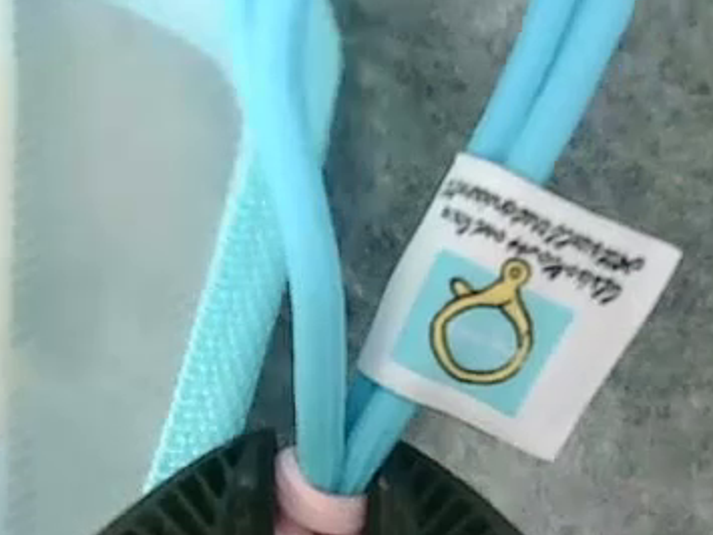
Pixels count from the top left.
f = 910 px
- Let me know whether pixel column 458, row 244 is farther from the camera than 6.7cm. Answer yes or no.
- yes
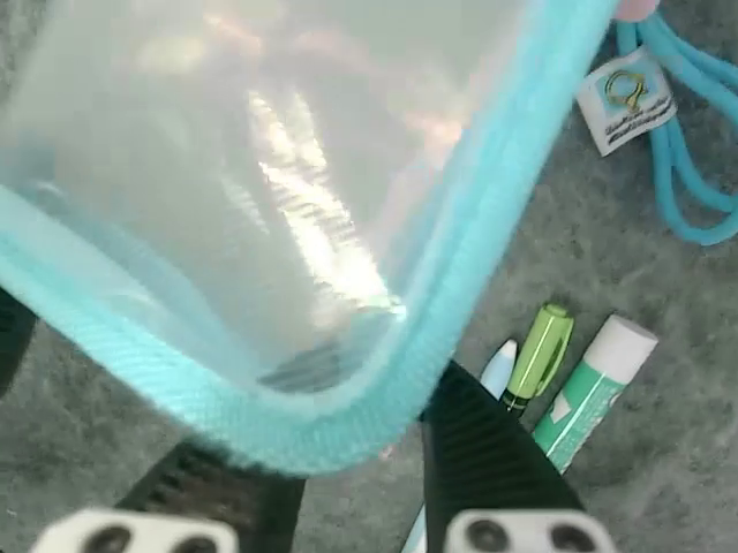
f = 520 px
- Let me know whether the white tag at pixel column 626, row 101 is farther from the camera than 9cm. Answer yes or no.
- yes
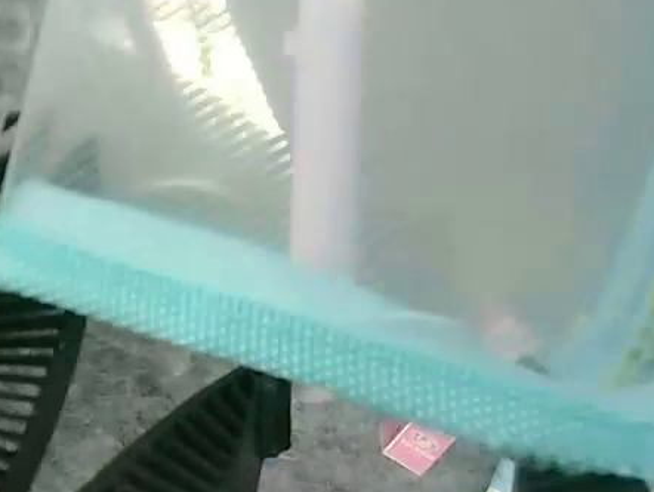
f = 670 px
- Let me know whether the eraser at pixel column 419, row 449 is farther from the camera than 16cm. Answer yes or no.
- yes
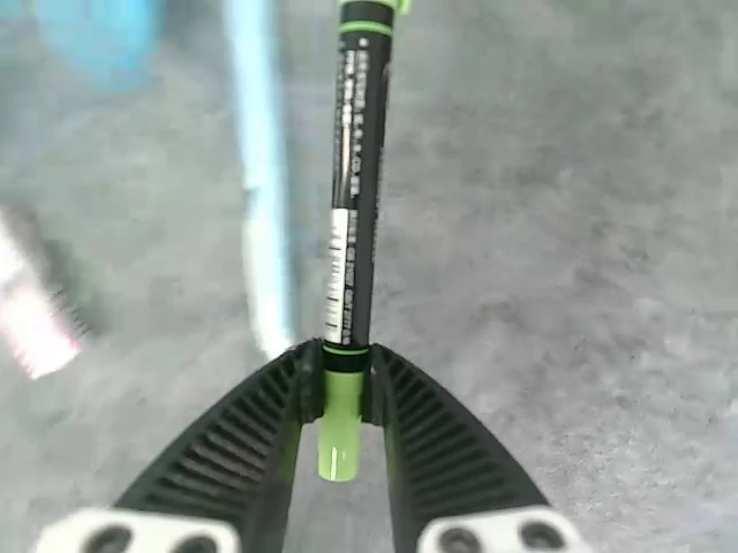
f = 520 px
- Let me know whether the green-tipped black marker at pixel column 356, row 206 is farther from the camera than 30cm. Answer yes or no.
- no
